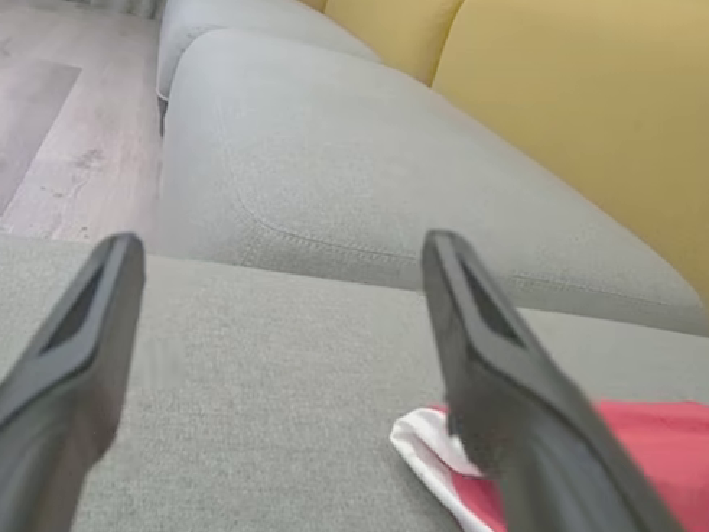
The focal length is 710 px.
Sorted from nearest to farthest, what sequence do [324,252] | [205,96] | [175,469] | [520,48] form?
[175,469] < [324,252] < [205,96] < [520,48]

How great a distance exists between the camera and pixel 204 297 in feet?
1.321

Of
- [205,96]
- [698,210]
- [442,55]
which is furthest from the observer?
[442,55]

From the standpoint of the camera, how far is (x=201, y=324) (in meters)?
0.366

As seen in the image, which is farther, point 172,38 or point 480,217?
point 172,38

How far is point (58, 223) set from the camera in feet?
3.985

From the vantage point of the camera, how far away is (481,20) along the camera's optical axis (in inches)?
61.39

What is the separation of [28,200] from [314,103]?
2.050ft

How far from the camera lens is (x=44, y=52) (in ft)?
7.312

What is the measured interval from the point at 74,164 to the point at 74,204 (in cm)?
22.0

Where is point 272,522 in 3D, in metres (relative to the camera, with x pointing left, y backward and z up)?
(0.030, -0.260, -0.092)

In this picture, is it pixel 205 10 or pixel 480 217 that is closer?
pixel 480 217

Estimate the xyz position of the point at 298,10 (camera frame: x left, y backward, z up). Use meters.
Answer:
(0.184, -2.261, 0.840)

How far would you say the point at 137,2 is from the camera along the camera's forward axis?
3.333 metres

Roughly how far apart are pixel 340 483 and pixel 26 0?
325.5cm

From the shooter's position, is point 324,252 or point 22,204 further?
point 22,204

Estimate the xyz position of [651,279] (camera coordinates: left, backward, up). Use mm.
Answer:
(-320, -806, -13)

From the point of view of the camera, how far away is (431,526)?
0.285 metres

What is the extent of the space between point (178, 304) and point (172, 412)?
0.099m

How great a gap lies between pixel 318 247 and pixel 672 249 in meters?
0.515

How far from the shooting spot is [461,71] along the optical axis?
158.7cm

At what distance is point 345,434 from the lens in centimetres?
31.7

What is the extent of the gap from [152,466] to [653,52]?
100.5 centimetres
